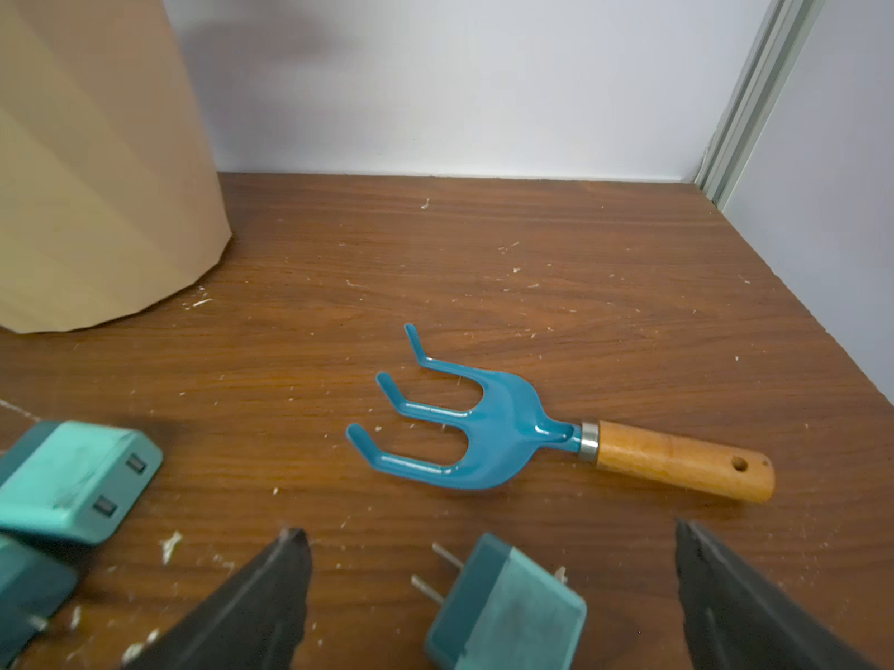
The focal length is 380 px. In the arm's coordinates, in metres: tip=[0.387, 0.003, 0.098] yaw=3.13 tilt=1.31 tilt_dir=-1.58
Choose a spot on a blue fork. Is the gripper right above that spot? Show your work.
Blue fork: at (506, 426)
Spot straight below the gripper: (478, 616)
Gap right in the picture ≈ 0.014 m
Gap up in the picture ≈ 0.082 m
Picture right, in the arm's axes = (cos(yaw), sin(yaw)) = (cos(3.13), sin(3.13)) = (-1.000, 0.012)
Picture up, in the arm's axes = (-sin(yaw), cos(yaw)) = (-0.012, -1.000)
Move = gap right × picture right + gap up × picture up = 0.014 × (-1.000, 0.012) + 0.082 × (-0.012, -1.000) = (-0.015, -0.082) m
Target = tip + move = (0.387, 0.003) + (-0.015, -0.082) = (0.372, -0.079) m
Distance to move = √((-0.015)² + (-0.082)²) = 0.083 m
Lined up (within 0.02 m)? 0.083 ≥ 0.02, so no
